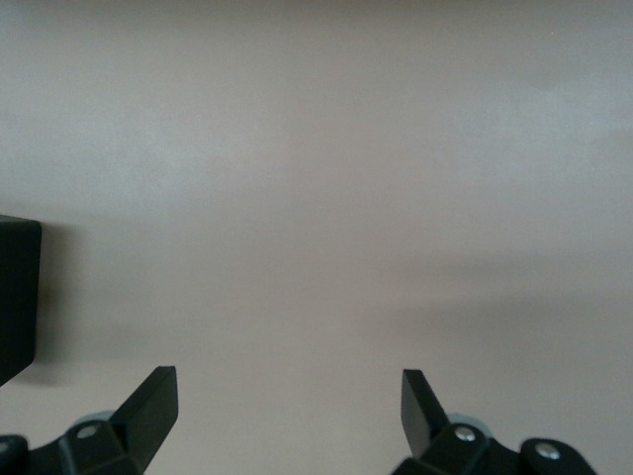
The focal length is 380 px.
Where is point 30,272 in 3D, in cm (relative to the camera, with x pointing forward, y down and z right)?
(54.1, 4.8, -41.2)

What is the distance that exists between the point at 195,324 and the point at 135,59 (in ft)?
1.272

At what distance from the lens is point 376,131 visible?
0.536m

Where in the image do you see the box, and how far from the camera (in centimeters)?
[18, 298], 52.0 centimeters

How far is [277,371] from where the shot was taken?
0.576 m

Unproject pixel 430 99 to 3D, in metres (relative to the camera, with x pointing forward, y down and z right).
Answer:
(0.530, -0.194, 0.155)

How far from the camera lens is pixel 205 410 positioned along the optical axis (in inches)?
22.99

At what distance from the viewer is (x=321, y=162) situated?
543mm

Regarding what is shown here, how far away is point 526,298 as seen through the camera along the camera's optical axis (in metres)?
0.556

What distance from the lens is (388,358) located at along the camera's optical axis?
1.871 ft

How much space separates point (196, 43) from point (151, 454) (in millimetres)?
541

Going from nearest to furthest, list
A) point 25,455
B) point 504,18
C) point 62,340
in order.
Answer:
point 25,455 < point 504,18 < point 62,340

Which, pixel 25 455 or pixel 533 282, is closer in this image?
pixel 25 455

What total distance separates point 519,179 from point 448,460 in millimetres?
528

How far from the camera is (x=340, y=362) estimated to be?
0.573 metres

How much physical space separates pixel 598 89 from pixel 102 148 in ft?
2.304

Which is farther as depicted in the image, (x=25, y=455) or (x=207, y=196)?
(x=207, y=196)

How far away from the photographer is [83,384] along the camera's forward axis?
1.907ft
